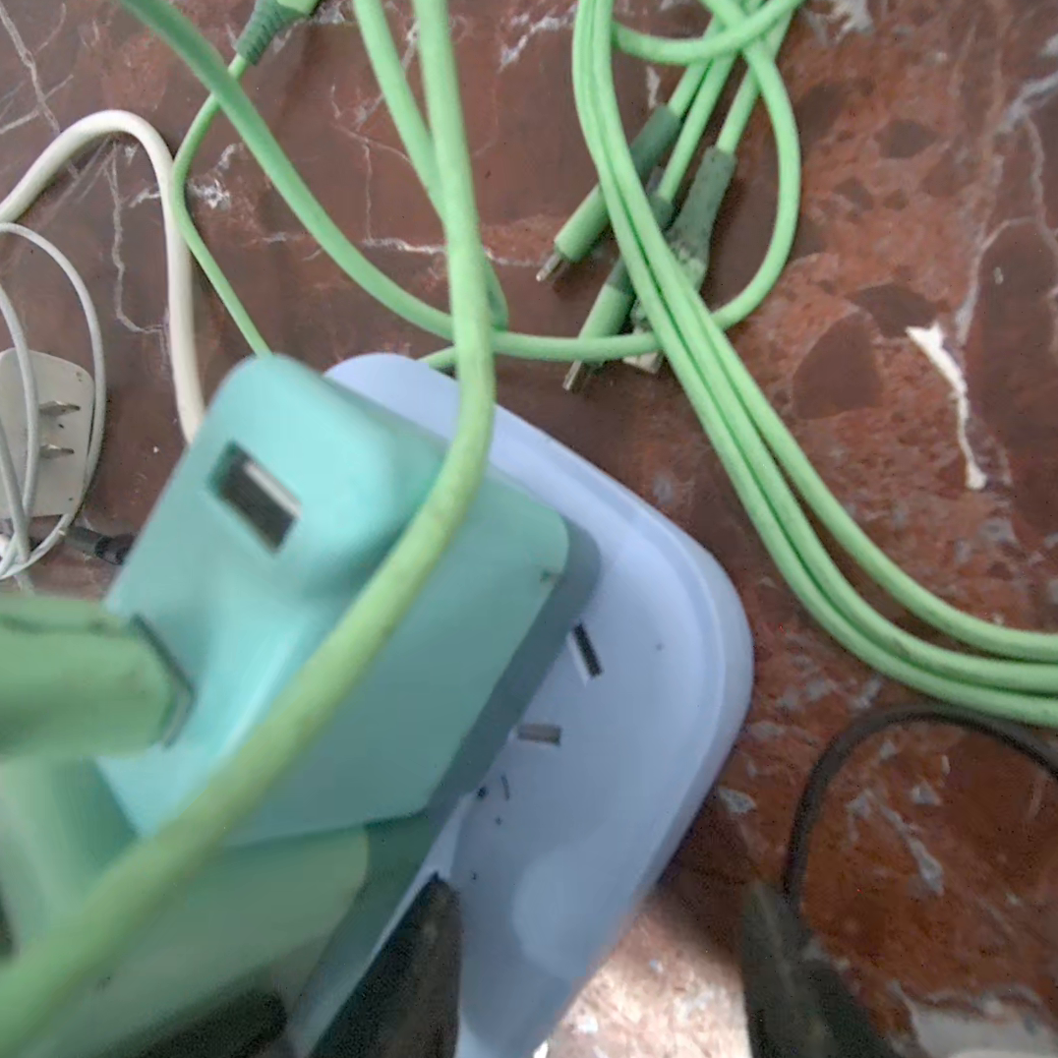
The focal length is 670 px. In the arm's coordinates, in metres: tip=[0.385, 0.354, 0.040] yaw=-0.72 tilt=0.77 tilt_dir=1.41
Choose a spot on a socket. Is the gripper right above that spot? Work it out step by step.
Socket: pixel (594, 755)
Where the gripper would land: (585, 912)
Offset right in the picture ≈ 0.003 m
Offset up in the picture ≈ 0.020 m
Picture right, in the arm's axes = (cos(yaw), sin(yaw)) = (cos(-0.72), sin(-0.72)) = (0.752, -0.659)
Picture up, in the arm's axes = (-sin(yaw), cos(yaw)) = (0.659, 0.752)
Move = offset right * picture right + offset up * picture up = 0.003 * (0.752, -0.659) + 0.020 * (0.659, 0.752) = (0.015, 0.013) m
Target = tip + move = (0.385, 0.354) + (0.015, 0.013) = (0.400, 0.367) m
Length of the move = sqrt(0.015^2 + 0.013^2) = 0.01985 m
Lined up (within 0.02 m)? 0.01985 < 0.02, so yes
